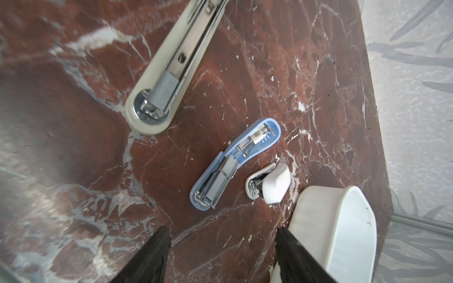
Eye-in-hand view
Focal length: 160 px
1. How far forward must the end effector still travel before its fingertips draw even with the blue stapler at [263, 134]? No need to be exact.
Approx. 3 in
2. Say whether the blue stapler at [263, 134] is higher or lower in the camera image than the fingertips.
Higher
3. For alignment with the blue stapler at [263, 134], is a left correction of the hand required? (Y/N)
N
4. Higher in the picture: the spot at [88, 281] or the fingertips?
The fingertips
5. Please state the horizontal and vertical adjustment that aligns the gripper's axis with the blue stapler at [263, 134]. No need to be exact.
Right: 2 in, then up: 1 in
